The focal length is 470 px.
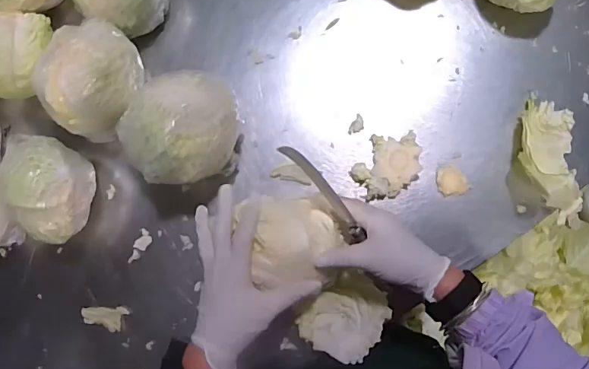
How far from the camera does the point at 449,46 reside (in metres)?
0.578

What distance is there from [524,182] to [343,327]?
0.287 metres

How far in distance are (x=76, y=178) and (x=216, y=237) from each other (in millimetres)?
201

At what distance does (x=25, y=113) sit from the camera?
66.9 centimetres

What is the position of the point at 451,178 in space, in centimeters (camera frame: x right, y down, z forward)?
(19.4, -0.3, 56.1)

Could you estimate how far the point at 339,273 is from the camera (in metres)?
0.552

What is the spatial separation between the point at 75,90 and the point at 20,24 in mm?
163

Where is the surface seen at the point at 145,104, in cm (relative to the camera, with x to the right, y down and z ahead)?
(-15.8, -8.1, 47.4)

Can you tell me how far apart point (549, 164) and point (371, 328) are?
0.984 feet

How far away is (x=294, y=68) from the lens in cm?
59.1

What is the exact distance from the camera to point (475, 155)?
56.5 cm

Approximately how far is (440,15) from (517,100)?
157mm

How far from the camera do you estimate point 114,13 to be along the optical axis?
536 mm

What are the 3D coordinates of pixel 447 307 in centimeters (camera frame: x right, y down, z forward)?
(14.4, 12.2, 42.2)

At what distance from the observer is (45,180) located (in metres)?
0.490

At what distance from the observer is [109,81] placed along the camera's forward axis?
1.600 feet

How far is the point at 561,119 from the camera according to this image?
21.33 inches
